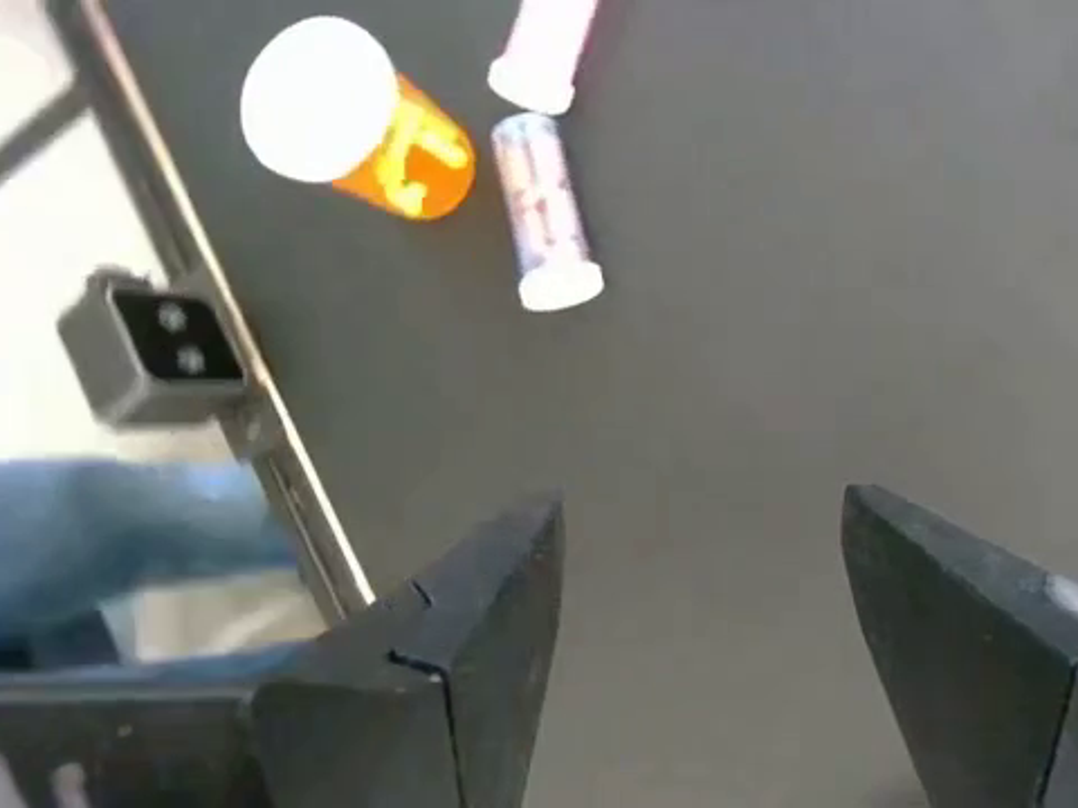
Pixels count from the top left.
the white cap near [320, 90] width (real) = 5 cm
range to the white cap near [320, 90] = 21 cm
